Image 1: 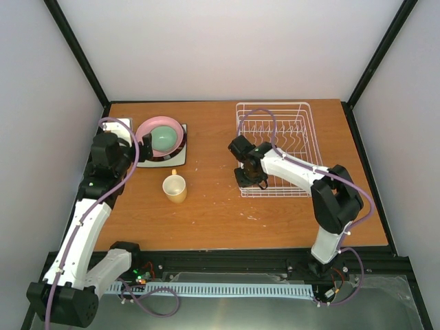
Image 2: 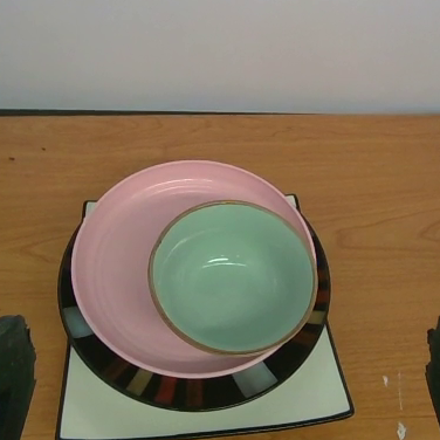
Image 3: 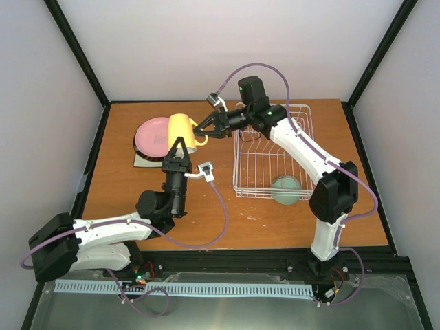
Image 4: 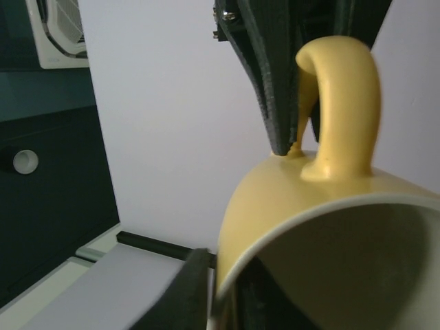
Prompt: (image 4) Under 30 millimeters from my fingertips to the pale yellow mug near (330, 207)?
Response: no

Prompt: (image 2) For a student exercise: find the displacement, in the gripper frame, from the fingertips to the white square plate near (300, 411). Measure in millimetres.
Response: Your fingertips get to the white square plate near (300, 411) if you move the hand 55 millimeters to the right, 224 millimeters down and 159 millimeters forward.

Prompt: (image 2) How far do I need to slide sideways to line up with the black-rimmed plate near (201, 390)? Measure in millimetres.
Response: The arm's lateral step to align the jaws with the black-rimmed plate near (201, 390) is 17 millimeters to the left.

